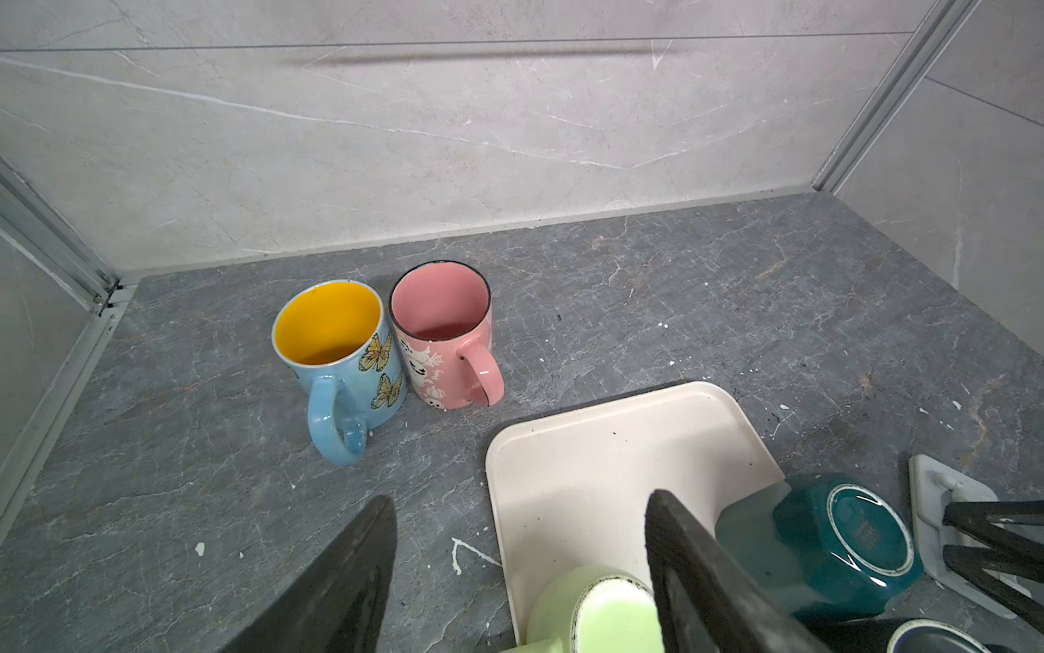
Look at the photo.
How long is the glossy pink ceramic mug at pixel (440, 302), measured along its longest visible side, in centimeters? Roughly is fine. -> 14 centimeters
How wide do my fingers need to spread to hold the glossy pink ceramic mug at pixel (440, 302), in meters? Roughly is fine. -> 0.08 meters
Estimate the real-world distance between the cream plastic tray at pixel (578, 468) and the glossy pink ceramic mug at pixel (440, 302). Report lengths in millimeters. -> 199 millimeters
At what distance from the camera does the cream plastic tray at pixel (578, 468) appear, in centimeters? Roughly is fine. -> 34 centimeters
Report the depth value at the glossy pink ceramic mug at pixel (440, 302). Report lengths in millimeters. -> 364 millimeters
